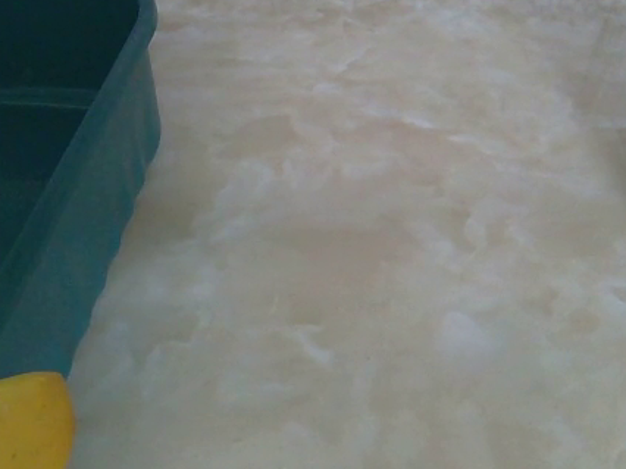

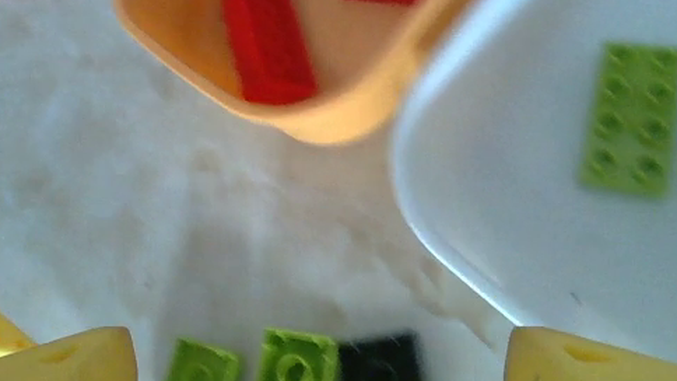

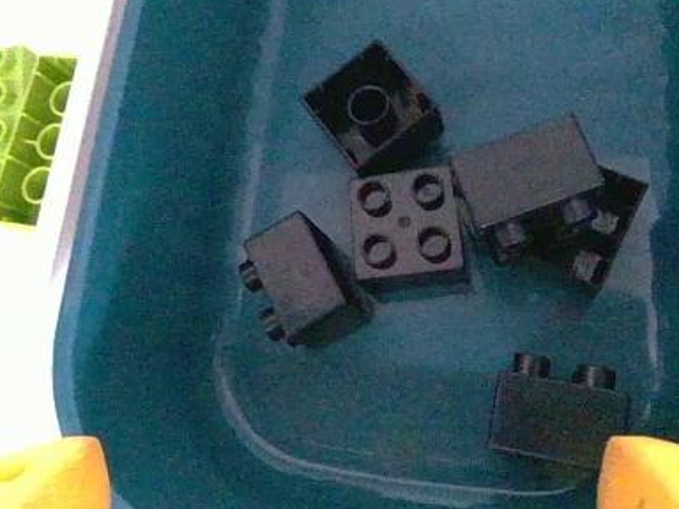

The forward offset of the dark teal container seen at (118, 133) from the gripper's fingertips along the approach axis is 10.5 centimeters.
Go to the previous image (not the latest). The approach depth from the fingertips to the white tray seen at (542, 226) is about 12.3 centimeters.
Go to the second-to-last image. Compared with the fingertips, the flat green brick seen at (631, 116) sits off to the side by 12.7 centimeters to the right.
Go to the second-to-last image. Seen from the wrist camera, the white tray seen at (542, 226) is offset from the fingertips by 9.4 centimeters to the right.
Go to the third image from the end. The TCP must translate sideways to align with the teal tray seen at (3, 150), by 14.6 centimeters to the left.
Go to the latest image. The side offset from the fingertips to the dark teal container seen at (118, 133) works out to 6.1 centimeters to the left.
